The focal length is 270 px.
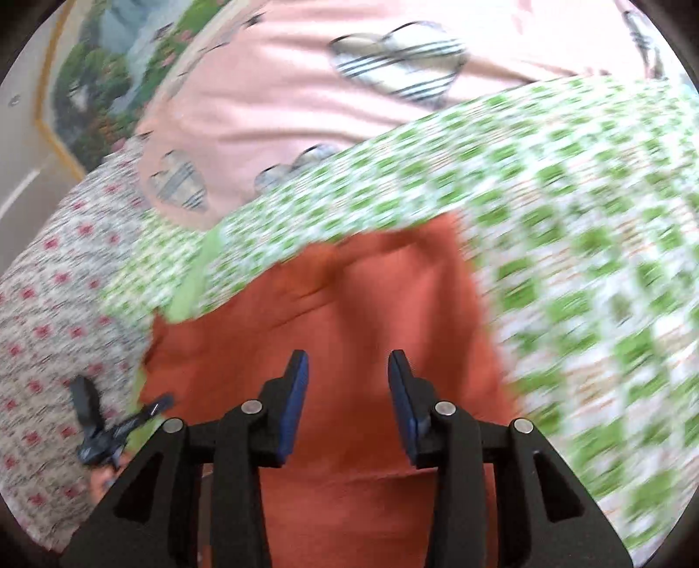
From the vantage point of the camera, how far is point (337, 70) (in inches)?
13.15

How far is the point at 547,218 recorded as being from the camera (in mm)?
191

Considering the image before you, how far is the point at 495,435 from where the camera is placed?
7.1 cm

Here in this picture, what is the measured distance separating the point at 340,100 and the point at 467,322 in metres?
0.41

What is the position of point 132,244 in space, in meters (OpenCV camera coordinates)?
(-0.647, -0.134, 0.611)

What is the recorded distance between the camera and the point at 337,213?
378 mm

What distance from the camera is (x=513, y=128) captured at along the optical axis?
9.85 inches

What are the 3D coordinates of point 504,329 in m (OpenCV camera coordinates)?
(0.118, 0.031, 0.175)

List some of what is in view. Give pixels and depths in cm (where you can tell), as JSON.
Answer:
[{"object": "sweater", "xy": [350, 315], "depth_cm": 25.3}, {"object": "floral sheet", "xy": [48, 306]}]

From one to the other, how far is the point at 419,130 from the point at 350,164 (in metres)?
0.13

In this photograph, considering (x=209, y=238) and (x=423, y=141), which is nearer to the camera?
(x=423, y=141)

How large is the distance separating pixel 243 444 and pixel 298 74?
49.6 cm

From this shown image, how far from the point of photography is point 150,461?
0.168 ft

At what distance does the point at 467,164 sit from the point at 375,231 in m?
0.14

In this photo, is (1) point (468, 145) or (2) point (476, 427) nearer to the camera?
(2) point (476, 427)

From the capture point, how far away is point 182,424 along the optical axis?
2.69 inches

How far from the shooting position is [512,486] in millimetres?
49

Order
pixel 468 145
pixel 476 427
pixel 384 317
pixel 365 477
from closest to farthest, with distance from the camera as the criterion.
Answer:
pixel 476 427
pixel 365 477
pixel 384 317
pixel 468 145
